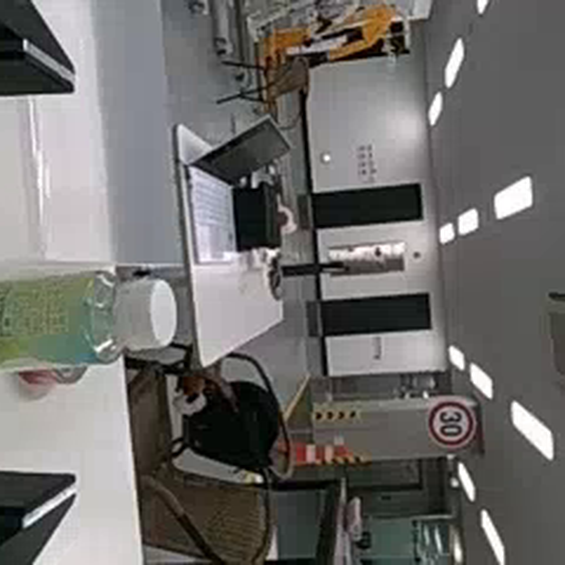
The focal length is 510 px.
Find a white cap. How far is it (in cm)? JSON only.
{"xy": [144, 300], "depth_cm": 27.8}
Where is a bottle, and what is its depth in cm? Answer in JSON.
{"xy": [52, 323], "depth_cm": 27.0}
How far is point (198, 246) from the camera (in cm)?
125.5
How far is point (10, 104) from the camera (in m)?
0.33
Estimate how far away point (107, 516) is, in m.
0.55
